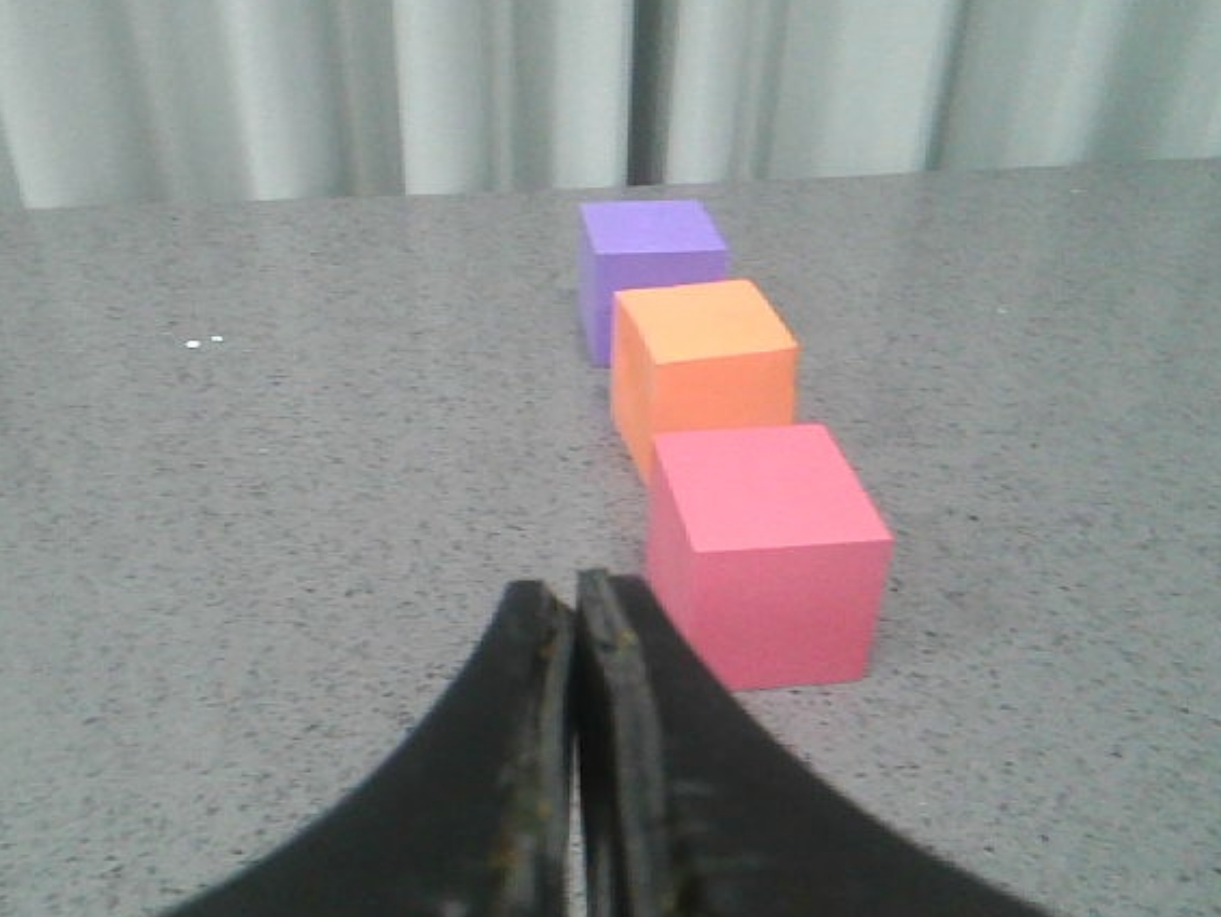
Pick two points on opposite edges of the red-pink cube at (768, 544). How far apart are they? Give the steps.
True size: about 8.2 cm
Endpoints: (761, 429), (778, 685)
Apparent size = sqrt((778 - 761)^2 + (685 - 429)^2) = 257 px
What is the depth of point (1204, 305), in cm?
56.4
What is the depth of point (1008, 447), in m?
0.45
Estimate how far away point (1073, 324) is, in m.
0.54
